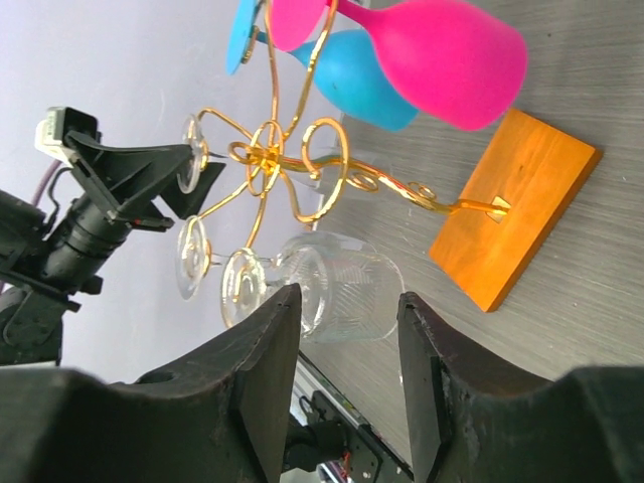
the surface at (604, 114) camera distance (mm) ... 415
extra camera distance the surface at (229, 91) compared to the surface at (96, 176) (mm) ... 371
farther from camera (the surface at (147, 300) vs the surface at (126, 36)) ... surface at (147, 300)
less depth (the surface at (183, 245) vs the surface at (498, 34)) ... surface at (498, 34)
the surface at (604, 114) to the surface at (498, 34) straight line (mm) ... 206
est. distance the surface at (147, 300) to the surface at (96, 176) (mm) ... 458
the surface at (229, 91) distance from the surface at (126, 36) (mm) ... 175
